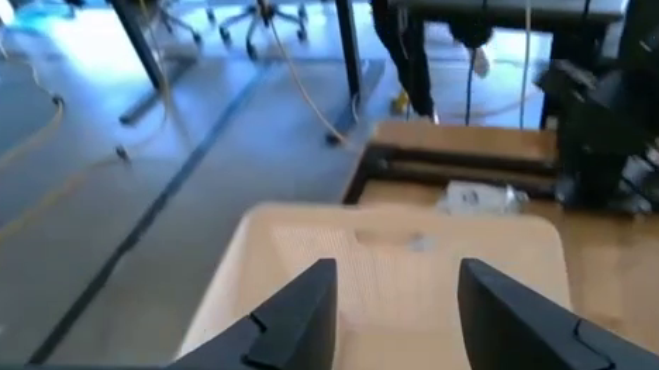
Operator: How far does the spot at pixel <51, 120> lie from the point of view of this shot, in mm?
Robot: The depth is 3277 mm.
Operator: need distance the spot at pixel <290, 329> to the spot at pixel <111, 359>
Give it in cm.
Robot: The distance is about 195.7 cm.
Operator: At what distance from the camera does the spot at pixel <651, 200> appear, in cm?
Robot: Roughly 65.0 cm from the viewpoint.
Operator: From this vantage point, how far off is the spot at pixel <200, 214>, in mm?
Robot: The depth is 2283 mm.
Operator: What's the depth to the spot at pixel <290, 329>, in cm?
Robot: The spot at pixel <290, 329> sits about 7.0 cm away.
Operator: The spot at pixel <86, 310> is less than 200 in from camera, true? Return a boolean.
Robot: True
